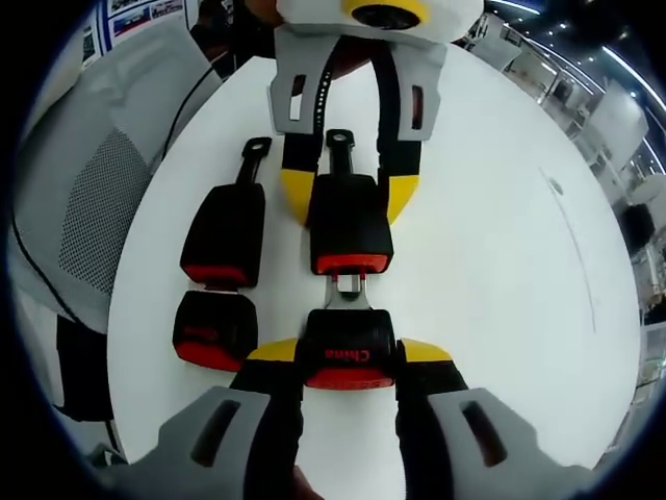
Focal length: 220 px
Compute the depth of the spot at pixel (436, 254) in camera coordinates. Measure in centimetres. approximately 16.6 centimeters
Please report the distance between the lens and the spot at pixel (383, 285). Measure in centimetres. approximately 15.1 centimeters
Which is further off, the spot at pixel (472, 236) or the spot at pixel (193, 225)? the spot at pixel (472, 236)
